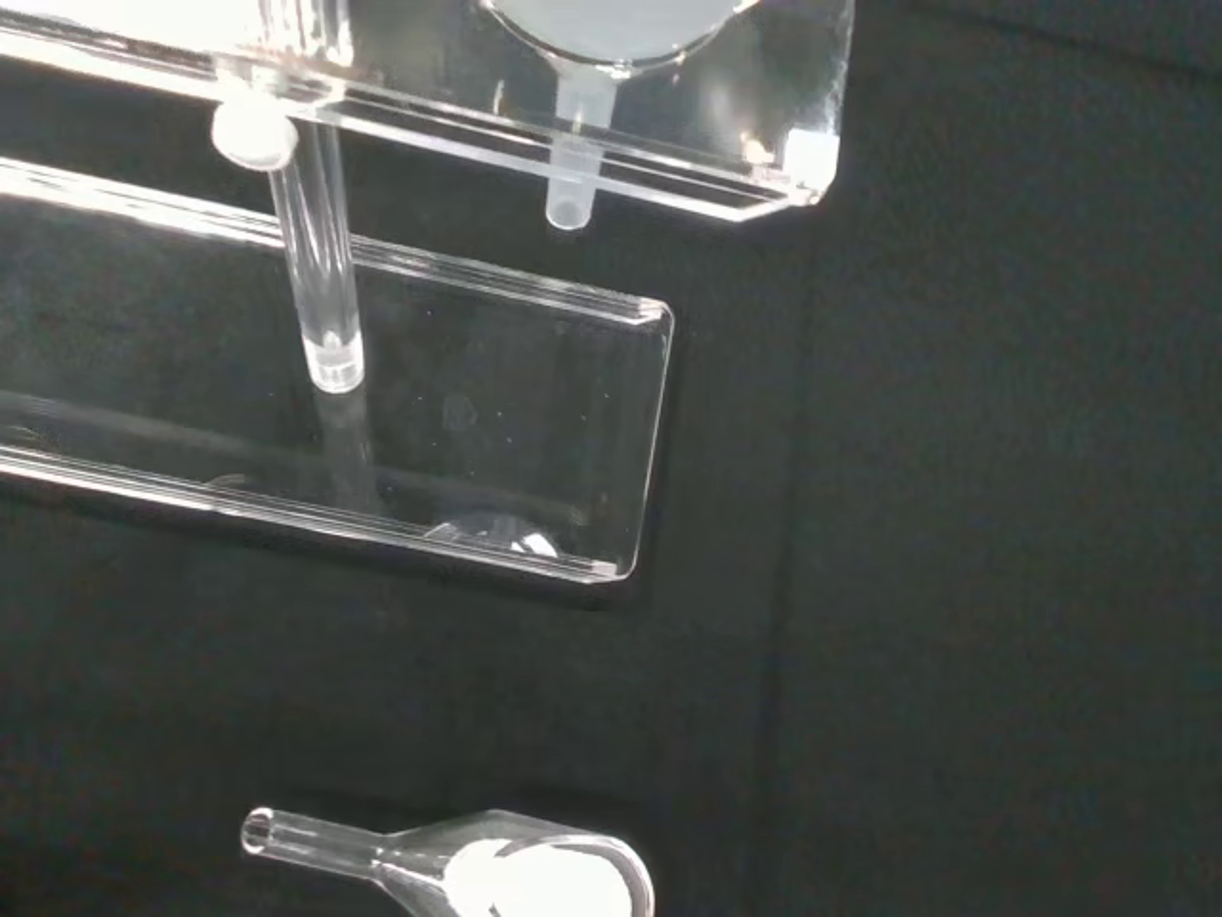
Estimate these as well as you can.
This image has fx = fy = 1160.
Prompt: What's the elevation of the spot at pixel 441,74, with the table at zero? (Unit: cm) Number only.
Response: 18.6

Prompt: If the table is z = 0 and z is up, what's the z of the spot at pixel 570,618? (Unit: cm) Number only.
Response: 0.0

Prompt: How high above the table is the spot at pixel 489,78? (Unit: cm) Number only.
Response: 18.7

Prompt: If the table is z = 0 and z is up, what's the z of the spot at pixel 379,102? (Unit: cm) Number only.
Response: 18.4

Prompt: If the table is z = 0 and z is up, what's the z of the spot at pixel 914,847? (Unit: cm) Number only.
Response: 0.0

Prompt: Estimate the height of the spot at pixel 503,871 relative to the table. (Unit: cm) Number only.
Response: 1.7

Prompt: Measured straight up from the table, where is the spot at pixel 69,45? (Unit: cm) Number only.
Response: 18.2

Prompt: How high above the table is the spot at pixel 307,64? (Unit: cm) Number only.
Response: 18.5

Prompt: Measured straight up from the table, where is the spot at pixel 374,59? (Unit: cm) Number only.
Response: 18.6

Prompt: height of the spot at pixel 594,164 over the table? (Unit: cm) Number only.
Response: 18.3

